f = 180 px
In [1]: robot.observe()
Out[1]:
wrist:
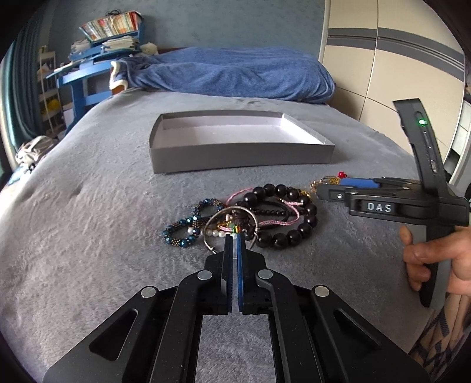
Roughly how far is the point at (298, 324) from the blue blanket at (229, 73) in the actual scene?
1.093 metres
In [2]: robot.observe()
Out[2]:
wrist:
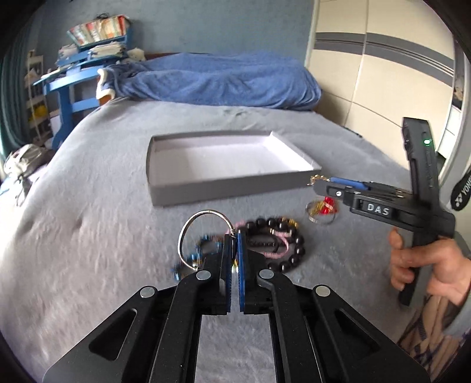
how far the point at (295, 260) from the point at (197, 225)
0.123 metres
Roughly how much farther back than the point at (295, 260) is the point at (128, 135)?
0.238 metres
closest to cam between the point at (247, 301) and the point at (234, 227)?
The point at (247, 301)
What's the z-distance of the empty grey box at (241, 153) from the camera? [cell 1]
0.231 metres
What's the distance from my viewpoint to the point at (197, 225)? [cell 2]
0.219 metres
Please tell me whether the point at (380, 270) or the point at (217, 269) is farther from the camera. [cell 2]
The point at (380, 270)
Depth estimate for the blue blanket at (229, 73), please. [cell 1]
0.862 metres
